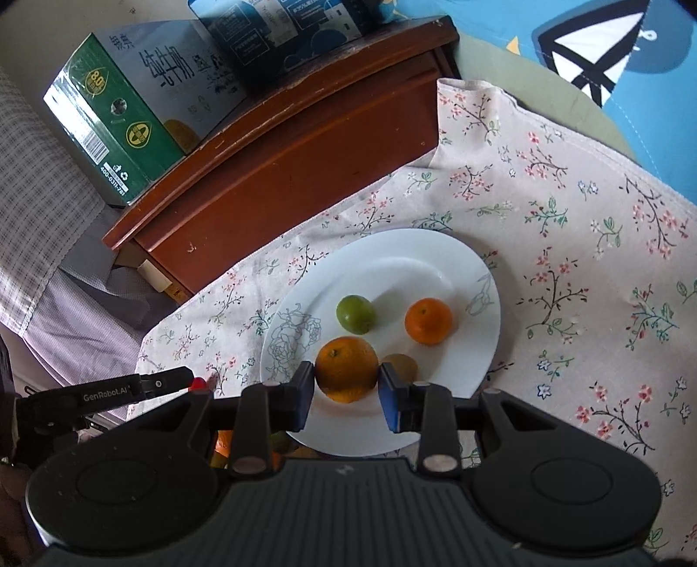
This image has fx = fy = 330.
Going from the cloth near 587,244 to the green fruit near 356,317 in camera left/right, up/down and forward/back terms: 17.8 centimeters left, 5.6 centimeters down and 4.8 centimeters forward.
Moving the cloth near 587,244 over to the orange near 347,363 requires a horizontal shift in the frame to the left.
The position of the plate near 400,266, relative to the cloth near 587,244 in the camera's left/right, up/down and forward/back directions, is 13.8 centimeters left, 1.4 centimeters down and 8.5 centimeters forward.
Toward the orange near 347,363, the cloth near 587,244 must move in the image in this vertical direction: down.
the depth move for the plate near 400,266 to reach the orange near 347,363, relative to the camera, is closer
